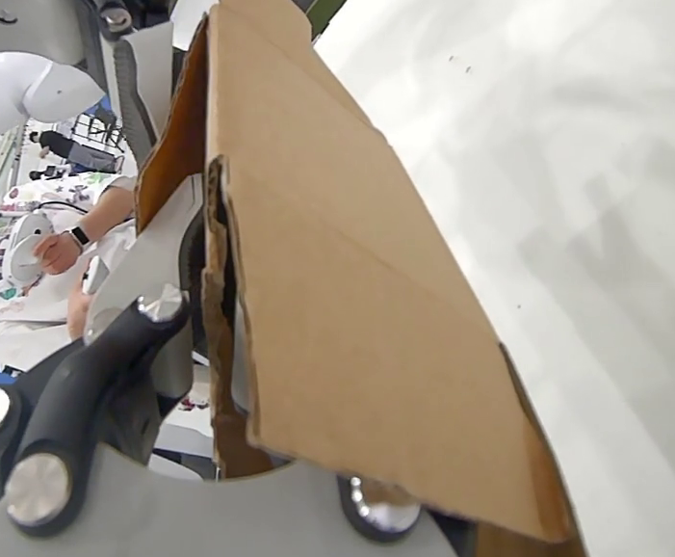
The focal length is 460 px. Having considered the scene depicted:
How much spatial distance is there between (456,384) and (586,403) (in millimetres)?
175

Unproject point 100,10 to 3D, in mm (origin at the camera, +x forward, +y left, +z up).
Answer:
(108, 67, 76)

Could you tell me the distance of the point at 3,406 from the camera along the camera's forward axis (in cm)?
6.7

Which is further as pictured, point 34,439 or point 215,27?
point 215,27

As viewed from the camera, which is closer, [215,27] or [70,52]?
[215,27]

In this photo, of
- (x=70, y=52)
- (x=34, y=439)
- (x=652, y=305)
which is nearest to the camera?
(x=34, y=439)

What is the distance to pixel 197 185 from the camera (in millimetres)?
106

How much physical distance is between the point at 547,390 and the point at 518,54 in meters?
0.19

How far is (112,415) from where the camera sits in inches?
2.71

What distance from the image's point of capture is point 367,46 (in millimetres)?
414

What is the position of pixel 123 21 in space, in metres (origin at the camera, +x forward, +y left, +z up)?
(0.109, 0.060, 0.072)

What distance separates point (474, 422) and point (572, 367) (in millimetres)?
178

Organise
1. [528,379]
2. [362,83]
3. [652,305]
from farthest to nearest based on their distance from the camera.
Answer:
[362,83], [528,379], [652,305]

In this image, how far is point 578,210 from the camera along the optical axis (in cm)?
24.3

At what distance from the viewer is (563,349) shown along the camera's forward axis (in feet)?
0.80

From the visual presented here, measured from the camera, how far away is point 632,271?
222mm

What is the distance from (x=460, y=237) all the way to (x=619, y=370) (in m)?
0.11

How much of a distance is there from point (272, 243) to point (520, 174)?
236 millimetres

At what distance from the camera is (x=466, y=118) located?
0.31 meters

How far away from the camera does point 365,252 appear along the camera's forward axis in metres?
0.08

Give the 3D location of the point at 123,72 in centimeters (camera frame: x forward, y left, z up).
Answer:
(11.6, 6.2, 5.9)

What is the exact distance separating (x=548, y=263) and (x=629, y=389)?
64 millimetres

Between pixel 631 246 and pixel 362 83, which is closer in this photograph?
pixel 631 246
